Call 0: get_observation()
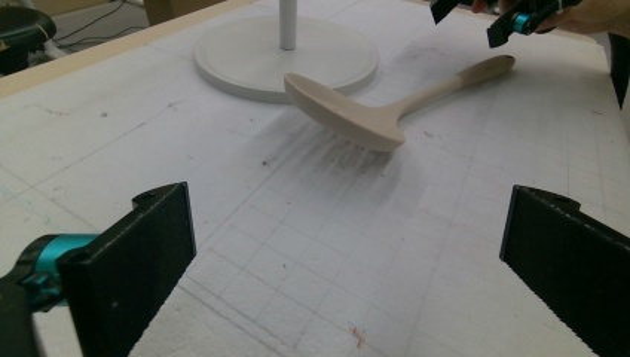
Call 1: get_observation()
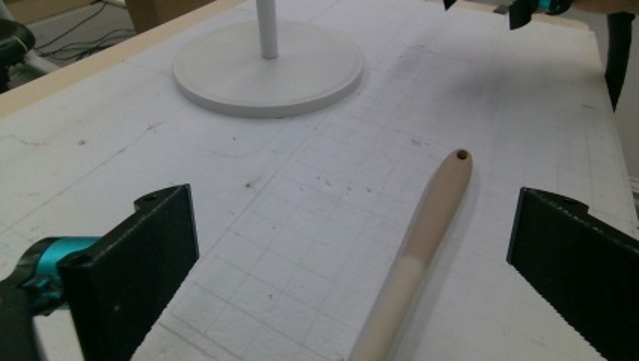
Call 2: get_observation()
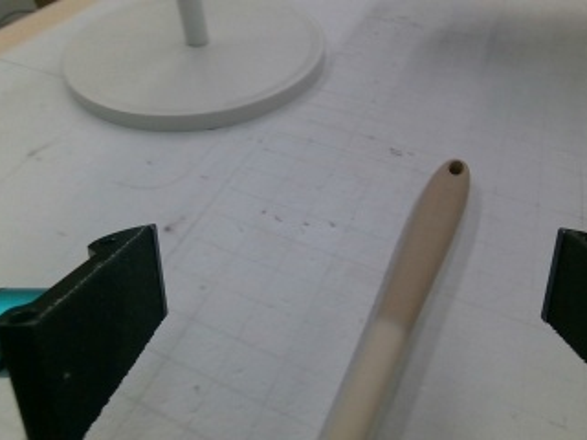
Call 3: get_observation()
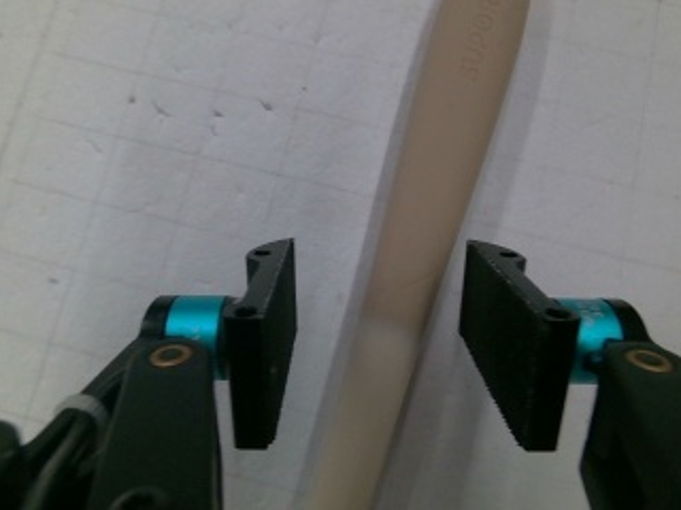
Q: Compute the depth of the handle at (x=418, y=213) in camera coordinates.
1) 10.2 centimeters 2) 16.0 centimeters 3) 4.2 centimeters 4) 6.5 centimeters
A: 1
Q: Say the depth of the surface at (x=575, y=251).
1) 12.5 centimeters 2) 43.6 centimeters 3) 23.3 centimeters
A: 1
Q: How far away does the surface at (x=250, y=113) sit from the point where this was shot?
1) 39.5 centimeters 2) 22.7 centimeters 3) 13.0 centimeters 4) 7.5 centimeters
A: 3
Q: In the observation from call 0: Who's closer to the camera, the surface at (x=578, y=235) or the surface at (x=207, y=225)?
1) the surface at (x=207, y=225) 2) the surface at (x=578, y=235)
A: 2
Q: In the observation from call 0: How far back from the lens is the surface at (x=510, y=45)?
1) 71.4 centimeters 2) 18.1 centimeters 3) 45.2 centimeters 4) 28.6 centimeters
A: 3
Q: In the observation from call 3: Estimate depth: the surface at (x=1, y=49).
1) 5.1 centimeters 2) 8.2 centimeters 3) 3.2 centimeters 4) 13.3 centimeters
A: 4
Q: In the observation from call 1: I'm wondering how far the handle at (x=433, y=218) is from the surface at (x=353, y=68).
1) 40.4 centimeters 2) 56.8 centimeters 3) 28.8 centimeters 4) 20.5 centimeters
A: 4
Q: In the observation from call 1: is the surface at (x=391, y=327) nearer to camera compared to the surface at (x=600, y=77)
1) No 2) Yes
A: 2
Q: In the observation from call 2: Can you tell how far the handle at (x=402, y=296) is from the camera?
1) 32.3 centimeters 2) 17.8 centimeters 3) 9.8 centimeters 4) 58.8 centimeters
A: 2
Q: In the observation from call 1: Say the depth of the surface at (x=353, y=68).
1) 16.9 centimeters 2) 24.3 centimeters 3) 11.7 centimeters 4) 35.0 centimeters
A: 4
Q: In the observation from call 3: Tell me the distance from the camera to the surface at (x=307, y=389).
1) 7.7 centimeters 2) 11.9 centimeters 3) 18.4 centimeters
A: 2
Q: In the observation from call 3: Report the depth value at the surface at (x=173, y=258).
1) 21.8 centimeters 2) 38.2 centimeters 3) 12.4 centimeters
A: 3
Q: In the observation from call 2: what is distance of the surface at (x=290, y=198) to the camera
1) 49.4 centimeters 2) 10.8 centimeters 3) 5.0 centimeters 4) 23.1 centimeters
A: 4
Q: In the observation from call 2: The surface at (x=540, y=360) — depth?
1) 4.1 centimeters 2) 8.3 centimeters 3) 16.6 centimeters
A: 3
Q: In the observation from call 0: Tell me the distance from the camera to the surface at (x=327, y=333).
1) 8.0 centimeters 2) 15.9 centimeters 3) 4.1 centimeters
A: 2
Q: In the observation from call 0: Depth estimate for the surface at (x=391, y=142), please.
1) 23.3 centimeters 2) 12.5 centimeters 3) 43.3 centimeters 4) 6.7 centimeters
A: 1
